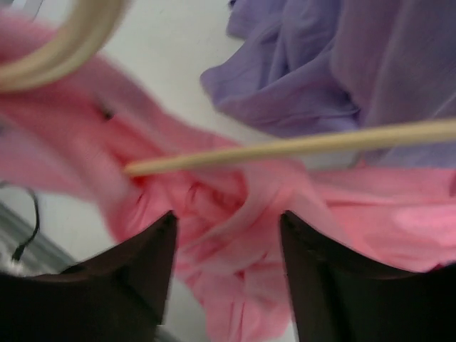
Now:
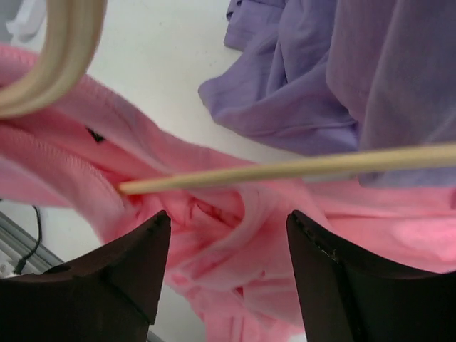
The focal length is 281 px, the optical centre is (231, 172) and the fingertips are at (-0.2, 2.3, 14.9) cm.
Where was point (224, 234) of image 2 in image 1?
[225, 217]
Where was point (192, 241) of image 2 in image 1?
[193, 226]
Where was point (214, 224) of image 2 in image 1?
[216, 208]
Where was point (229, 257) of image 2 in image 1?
[231, 241]
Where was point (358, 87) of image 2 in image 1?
[363, 72]
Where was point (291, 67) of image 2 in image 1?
[294, 56]
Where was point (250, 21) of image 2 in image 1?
[253, 9]
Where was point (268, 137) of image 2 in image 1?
[270, 126]
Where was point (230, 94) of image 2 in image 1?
[232, 82]
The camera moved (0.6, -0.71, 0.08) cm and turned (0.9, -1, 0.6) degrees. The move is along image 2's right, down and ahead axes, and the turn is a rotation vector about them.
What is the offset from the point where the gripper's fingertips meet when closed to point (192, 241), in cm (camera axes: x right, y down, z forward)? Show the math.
Match in image 1: (193, 226)
Lens distortion: small
With the camera's turn undone = (193, 226) rotated by (-0.9, 1, -0.6) degrees = (198, 231)
Disparity in y = 231 - 241 = -10 px
Pixels from centre = 231 - 172 = 59 px
Depth = (focal length * move down - pixels from centre * move ahead) / disparity = (281 * (-0.71) - 59 * 0.08) / (-10) = (-199.51 - 4.72) / (-10) = -204.23 / (-10) = 20.4 cm
Right of the camera = (x - centre x) * depth / focal length = (192 - 231) * 20.4 / 281 = -2.8 cm
Down from the camera = (y - centre y) * depth / focal length = (241 - 172) * 20.4 / 281 = 5.0 cm
From the fingertips = (right, down, depth) - fingertips = (-2.8, 5.0, 20.4) - (-0.2, 2.3, 14.9) = (-2.6, 2.7, 5.5) cm
Would closing now pinch that exact spot? no
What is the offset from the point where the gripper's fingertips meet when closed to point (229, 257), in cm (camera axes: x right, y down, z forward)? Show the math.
Match in image 1: (231, 241)
Lens distortion: small
With the camera's turn undone = (231, 241) rotated by (-0.9, 1, -0.6) degrees = (237, 246)
Disparity in y = 246 - 257 = -11 px
Pixels from centre = 246 - 172 = 74 px
Depth = (focal length * move down - pixels from centre * move ahead) / disparity = (281 * (-0.71) - 74 * 0.08) / (-11) = (-199.51 - 5.92) / (-11) = -205.43 / (-11) = 18.7 cm
Right of the camera = (x - centre x) * depth / focal length = (229 - 231) * 18.7 / 281 = -0.1 cm
Down from the camera = (y - centre y) * depth / focal length = (257 - 172) * 18.7 / 281 = 5.7 cm
From the fingertips = (right, down, depth) - fingertips = (-0.1, 5.7, 18.7) - (-0.2, 2.3, 14.9) = (0.1, 3.4, 3.8) cm
Would closing now pinch that exact spot? no
